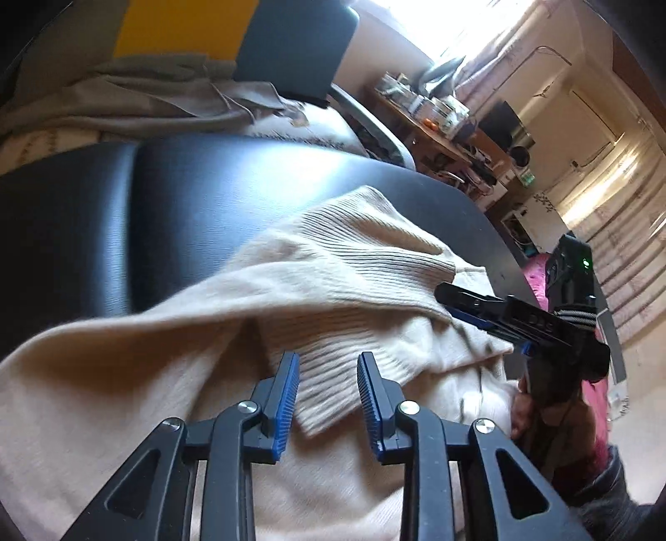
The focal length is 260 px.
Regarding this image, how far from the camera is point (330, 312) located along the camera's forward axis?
6.30 inches

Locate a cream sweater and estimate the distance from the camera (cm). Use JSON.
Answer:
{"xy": [316, 300], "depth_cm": 15.0}

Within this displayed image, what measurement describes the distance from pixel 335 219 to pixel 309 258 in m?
0.08

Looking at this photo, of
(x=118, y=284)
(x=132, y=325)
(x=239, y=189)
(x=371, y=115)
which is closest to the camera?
(x=132, y=325)

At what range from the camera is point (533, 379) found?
154 millimetres

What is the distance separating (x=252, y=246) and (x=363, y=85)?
4.393 ft

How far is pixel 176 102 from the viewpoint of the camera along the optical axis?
380 mm

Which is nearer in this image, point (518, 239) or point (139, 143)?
point (139, 143)

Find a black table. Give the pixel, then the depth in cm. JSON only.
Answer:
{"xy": [200, 183], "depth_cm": 21.8}

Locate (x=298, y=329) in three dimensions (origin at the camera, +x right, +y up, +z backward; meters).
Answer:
(-0.017, -0.025, -0.150)

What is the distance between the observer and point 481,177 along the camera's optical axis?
1459 millimetres

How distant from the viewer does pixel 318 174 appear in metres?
0.32

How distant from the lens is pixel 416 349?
0.18m

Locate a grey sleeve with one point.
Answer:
(607, 495)

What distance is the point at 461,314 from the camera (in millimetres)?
194

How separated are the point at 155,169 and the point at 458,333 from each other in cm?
36.2

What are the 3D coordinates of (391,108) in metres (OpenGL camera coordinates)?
(0.305, 0.869, -0.992)

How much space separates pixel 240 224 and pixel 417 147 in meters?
1.11

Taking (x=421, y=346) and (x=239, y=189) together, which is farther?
(x=239, y=189)

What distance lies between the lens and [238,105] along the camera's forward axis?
44.3cm
